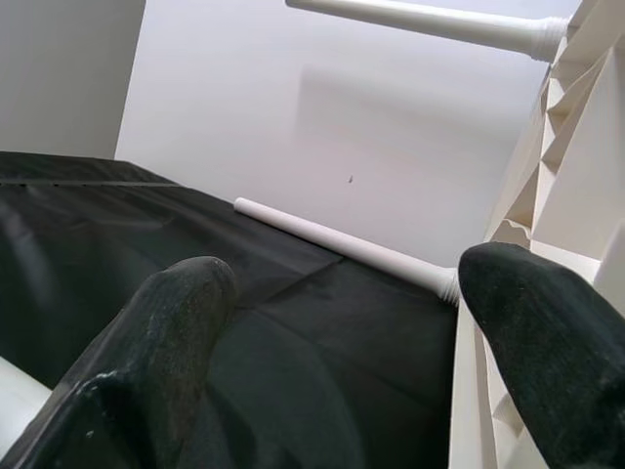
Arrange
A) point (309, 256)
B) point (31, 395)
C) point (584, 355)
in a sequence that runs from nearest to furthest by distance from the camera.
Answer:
point (584, 355)
point (31, 395)
point (309, 256)

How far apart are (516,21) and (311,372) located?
0.402 metres

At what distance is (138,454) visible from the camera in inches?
2.38

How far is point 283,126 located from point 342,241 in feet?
0.876

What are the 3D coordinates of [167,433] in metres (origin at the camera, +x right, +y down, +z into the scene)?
(-0.024, 0.033, 0.064)

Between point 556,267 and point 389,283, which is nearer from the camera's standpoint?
point 556,267

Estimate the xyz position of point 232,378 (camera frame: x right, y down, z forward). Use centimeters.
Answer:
(-4.9, 9.0, 23.8)

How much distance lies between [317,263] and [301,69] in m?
0.369

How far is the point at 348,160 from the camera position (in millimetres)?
661

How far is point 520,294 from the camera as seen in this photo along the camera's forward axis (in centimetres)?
7.6

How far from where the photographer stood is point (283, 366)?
269 millimetres

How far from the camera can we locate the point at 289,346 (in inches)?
11.85

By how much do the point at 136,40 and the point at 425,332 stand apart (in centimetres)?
82.0

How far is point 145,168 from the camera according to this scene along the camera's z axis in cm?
81.7

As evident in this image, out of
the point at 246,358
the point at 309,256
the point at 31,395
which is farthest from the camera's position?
the point at 309,256

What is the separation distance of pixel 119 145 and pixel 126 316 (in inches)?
35.27

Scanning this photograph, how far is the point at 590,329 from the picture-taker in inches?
2.41

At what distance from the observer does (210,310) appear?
82 mm

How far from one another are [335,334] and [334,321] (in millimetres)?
26

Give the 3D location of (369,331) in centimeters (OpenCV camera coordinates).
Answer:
(5.4, 9.7, 37.4)

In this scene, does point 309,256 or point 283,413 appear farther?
point 309,256

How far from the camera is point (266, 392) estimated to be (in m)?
0.236
